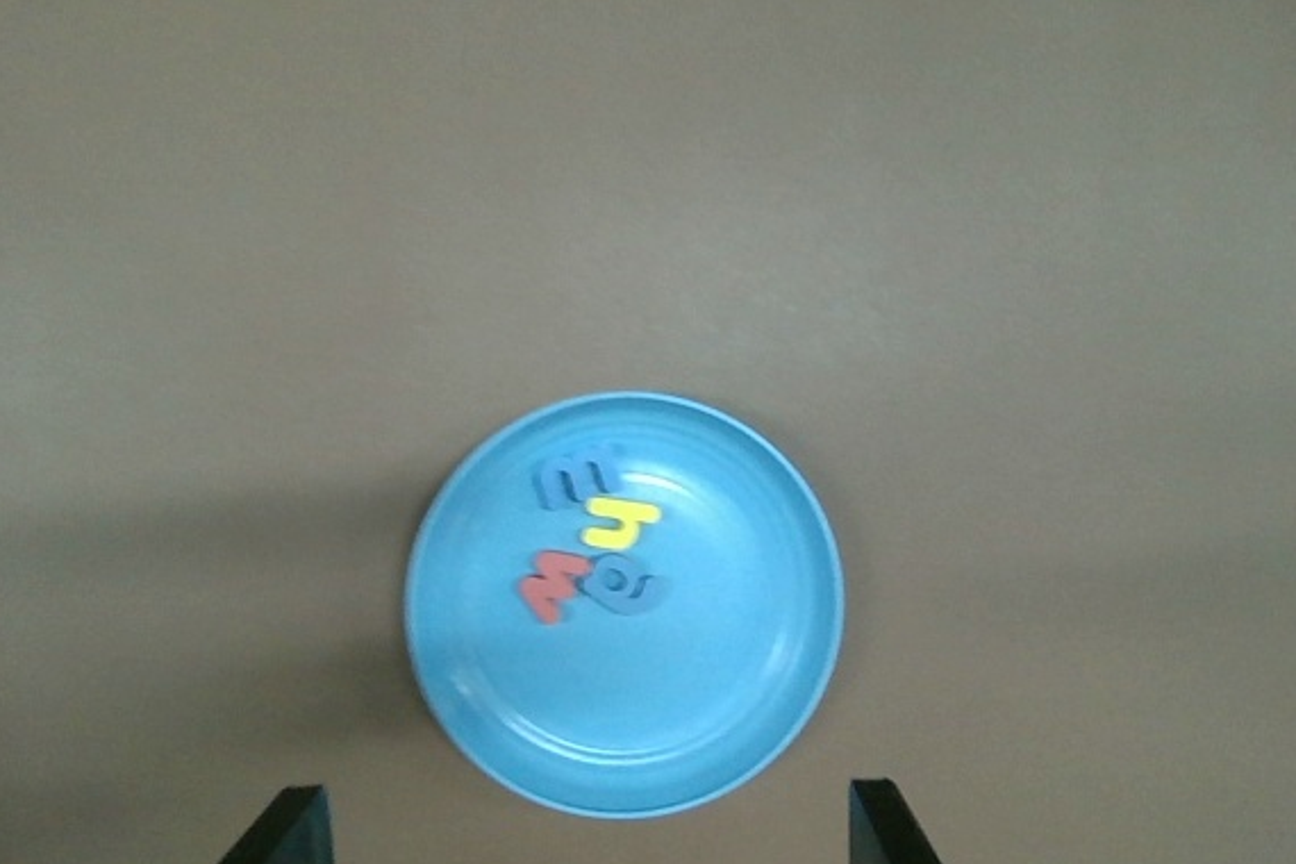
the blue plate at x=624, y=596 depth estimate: 0.414 metres
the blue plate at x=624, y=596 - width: 0.198 metres
